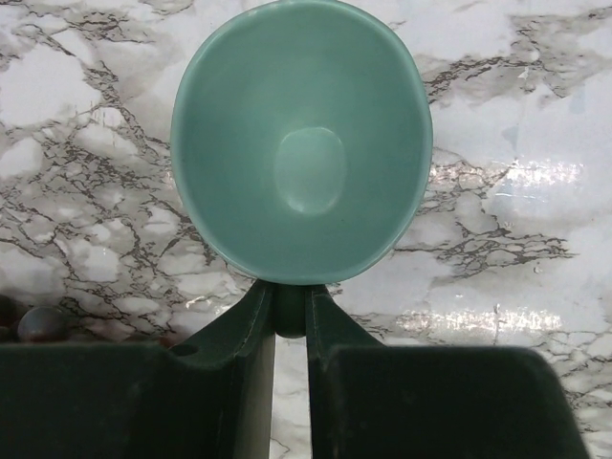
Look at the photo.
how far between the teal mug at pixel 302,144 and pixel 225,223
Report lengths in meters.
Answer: 0.060 m
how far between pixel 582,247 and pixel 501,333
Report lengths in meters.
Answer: 0.061 m
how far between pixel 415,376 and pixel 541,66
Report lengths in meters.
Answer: 0.206 m
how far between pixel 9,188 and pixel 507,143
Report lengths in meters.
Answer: 0.270 m
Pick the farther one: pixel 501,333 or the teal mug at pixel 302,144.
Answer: Pixel 501,333
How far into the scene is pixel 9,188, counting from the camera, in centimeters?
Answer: 20.8 cm
